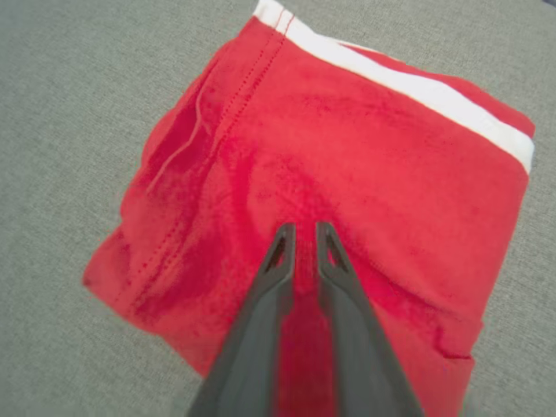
**Question:** Which is closer to the camera if you compare the surface at <497, 358> and the surface at <62, 63>? Reply in plain English.
**Answer:** Between the surface at <497, 358> and the surface at <62, 63>, the one that comes first in depth is the surface at <497, 358>.

**Question:** Farther one, the surface at <291, 75> or the surface at <113, 85>? Reply in plain English.
**Answer:** Measured from the camera, the farther of the surface at <291, 75> and the surface at <113, 85> is the surface at <113, 85>.

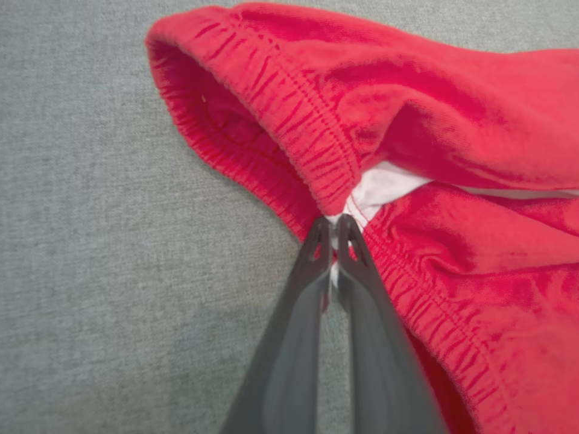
**Question:** Which is closer to the camera if you compare the surface at <470, 38> and the surface at <509, 80>? Reply in plain English.
**Answer:** Between the surface at <470, 38> and the surface at <509, 80>, the one that comes first in depth is the surface at <509, 80>.

**Question:** Farther one, the surface at <94, 320> or the surface at <84, 28>? Reply in plain English.
**Answer:** Measured from the camera, the farther of the surface at <94, 320> and the surface at <84, 28> is the surface at <84, 28>.

